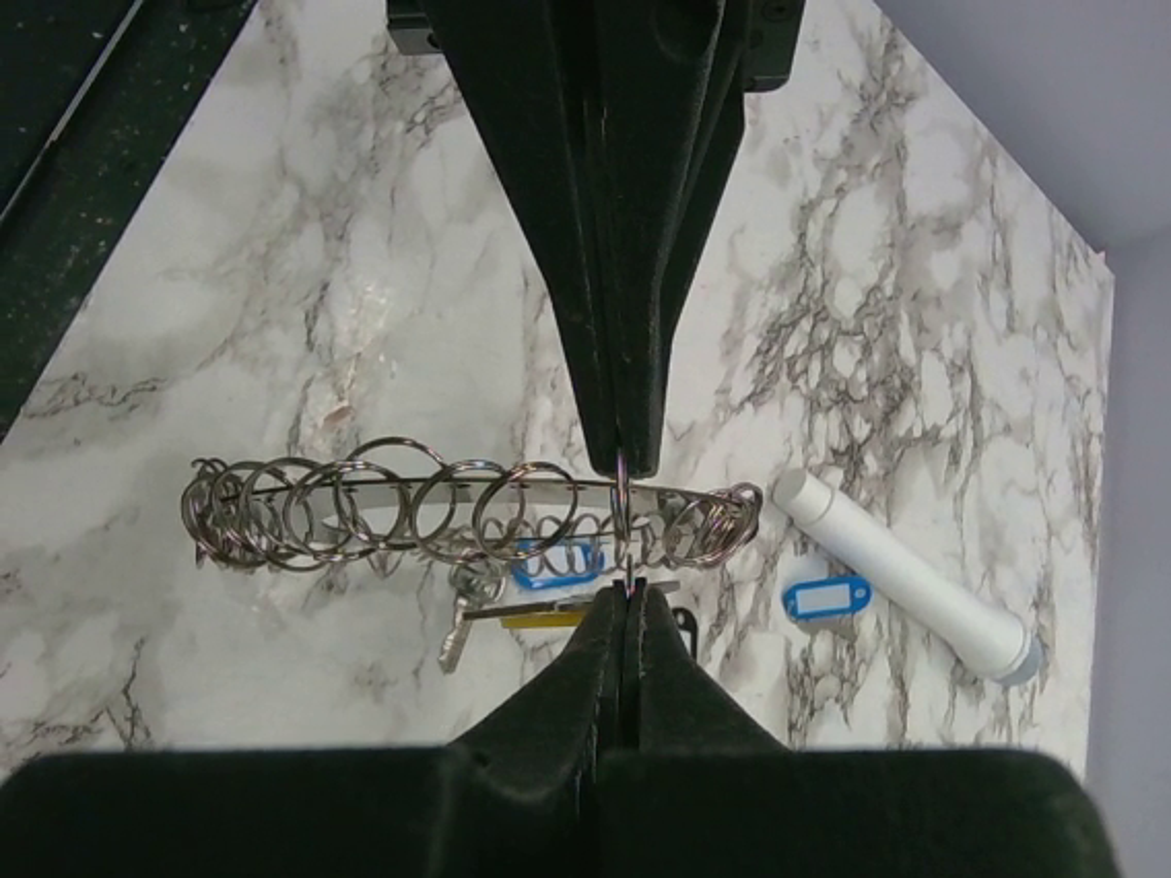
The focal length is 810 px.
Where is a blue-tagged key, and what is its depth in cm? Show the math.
Position in the image: (840, 596)
Opposite edges: (784, 605), (871, 591)
Size in pixels = √((871 - 784)² + (605 - 591)²) = 88 px
Actual size ≈ 4.9 cm
Distance = focal length × actual size / size in pixels = 810 × 4.9 / 88 = 45.1 cm
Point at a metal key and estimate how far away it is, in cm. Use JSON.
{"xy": [479, 582], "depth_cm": 34.8}
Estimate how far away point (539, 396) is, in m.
0.379
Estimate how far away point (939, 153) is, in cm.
62.2
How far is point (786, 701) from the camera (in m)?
0.450
